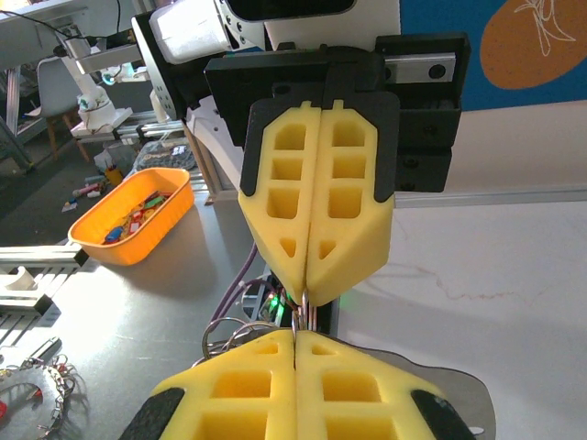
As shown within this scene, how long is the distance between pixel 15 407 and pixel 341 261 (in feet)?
1.944

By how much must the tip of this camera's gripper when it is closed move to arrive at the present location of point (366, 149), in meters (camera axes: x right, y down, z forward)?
(0.022, -0.056, 0.020)

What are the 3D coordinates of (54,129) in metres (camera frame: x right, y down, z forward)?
(-2.185, -0.832, 3.288)

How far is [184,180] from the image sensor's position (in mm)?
759

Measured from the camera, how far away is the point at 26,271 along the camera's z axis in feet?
2.230

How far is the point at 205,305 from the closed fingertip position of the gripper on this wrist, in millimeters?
497

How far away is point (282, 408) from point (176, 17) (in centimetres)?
37.7

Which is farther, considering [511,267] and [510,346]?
[511,267]

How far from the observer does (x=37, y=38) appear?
2.211 feet

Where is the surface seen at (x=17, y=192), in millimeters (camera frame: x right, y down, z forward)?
(-2176, -215, 2835)

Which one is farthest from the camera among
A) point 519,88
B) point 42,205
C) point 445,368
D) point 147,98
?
point 42,205

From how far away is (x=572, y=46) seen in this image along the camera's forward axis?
21.20 inches

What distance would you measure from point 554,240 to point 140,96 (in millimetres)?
1248

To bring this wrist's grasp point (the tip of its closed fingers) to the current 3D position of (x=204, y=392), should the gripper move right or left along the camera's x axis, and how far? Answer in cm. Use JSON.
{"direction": "left", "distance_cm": 1.7}

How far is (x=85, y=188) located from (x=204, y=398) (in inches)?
114.10

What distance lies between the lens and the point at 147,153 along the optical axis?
945 mm

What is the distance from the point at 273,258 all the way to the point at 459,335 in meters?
0.427

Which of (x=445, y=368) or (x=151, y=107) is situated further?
(x=151, y=107)

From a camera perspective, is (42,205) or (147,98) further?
(42,205)

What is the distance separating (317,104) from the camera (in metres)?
0.127

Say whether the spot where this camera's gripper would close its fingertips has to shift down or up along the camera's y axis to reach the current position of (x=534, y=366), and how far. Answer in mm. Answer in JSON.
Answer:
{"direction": "down", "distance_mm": 133}

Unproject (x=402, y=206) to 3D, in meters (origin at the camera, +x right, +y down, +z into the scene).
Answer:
(0.203, -0.024, 0.662)

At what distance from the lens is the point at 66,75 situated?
2.645 meters

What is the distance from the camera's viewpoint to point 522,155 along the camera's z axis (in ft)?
2.180

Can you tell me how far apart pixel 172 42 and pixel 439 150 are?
1.054ft

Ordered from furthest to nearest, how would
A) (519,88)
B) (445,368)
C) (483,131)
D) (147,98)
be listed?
(147,98) > (483,131) > (519,88) > (445,368)

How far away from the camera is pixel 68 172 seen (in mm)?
2943
